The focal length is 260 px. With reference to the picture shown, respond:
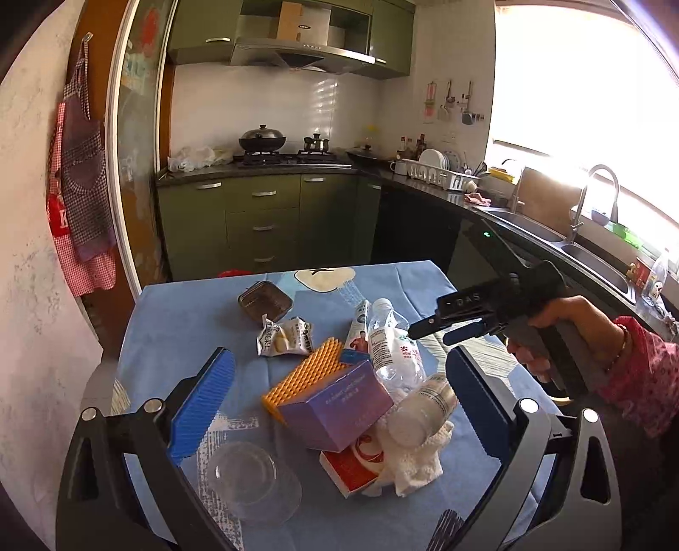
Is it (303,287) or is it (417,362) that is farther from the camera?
(303,287)

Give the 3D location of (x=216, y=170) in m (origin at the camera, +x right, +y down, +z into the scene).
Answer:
(-0.710, -0.641, 1.331)

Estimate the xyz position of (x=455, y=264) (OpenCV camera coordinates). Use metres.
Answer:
(0.525, -0.065, 1.080)

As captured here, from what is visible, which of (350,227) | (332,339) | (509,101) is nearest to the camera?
(332,339)

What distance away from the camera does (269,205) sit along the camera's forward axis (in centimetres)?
150.5

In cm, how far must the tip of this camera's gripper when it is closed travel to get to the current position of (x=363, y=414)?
11.6

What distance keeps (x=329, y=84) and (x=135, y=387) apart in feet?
7.408

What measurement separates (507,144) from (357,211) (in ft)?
3.639

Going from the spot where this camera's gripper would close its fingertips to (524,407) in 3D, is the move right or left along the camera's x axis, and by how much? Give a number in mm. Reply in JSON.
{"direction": "right", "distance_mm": 60}

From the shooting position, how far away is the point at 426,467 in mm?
184

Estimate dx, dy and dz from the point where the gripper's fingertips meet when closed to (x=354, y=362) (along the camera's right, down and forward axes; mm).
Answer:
(22, 72, 192)

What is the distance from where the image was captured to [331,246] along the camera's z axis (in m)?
1.853

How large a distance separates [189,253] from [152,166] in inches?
23.06

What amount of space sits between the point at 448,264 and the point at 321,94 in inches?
65.36

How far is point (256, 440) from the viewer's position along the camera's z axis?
0.234 meters

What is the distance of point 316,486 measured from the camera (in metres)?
0.198

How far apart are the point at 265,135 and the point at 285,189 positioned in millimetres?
395

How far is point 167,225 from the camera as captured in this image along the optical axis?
1.266 m

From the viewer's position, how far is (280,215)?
1.572 meters

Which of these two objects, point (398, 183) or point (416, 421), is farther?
point (398, 183)

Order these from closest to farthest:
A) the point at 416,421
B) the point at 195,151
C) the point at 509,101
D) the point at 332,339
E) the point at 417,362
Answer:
the point at 416,421, the point at 417,362, the point at 332,339, the point at 509,101, the point at 195,151

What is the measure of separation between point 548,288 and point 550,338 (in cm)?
5.2

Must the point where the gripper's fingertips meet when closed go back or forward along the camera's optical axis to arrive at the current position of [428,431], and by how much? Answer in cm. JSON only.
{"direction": "forward", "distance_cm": 5.0}

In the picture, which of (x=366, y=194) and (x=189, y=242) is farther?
(x=366, y=194)

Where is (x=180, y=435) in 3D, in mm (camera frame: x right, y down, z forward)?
(-49, 49, 60)

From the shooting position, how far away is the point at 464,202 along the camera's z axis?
107.6 centimetres

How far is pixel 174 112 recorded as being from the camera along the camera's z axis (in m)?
1.305
